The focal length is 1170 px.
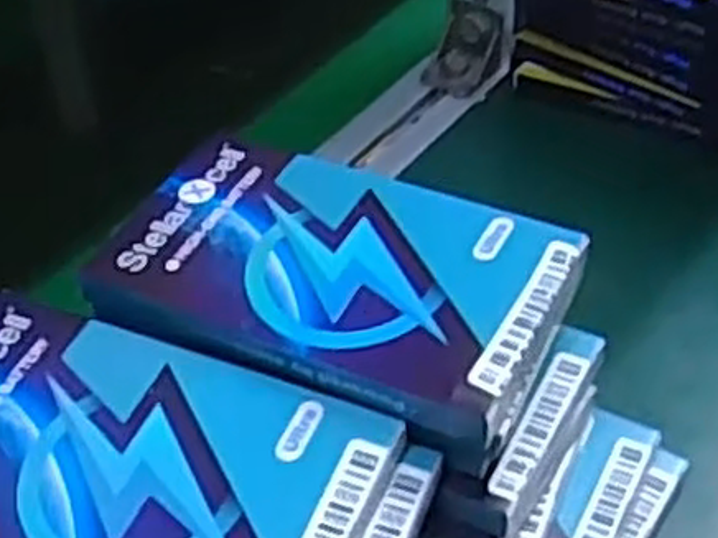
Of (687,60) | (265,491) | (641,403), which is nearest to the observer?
(265,491)

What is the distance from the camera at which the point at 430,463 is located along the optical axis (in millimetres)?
326

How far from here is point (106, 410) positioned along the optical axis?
1.066 feet

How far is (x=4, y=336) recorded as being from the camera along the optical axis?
13.58 inches

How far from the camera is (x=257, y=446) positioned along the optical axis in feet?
1.033

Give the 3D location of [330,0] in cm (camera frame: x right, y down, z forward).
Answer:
(-1.9, -17.5, 75.3)

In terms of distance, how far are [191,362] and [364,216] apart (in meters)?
0.070

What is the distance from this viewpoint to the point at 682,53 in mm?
516

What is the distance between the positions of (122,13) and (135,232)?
18.72 inches

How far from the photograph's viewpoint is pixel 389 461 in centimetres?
31.8

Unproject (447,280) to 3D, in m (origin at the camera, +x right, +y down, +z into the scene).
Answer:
(0.025, 0.003, 0.337)

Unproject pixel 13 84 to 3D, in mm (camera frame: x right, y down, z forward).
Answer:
(-247, -132, 836)

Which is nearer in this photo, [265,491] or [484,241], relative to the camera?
[265,491]

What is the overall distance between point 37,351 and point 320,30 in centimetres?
46.3

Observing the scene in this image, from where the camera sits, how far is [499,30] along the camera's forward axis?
0.578m

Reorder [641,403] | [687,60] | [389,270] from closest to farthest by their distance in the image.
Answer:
[389,270] < [641,403] < [687,60]

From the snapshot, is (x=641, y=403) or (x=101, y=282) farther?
(x=641, y=403)

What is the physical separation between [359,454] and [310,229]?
0.077 m

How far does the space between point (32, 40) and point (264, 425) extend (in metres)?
0.588

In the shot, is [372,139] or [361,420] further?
[372,139]

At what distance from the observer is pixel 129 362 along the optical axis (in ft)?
1.105

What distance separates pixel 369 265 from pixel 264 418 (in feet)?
0.180

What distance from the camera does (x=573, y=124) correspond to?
22.59 inches
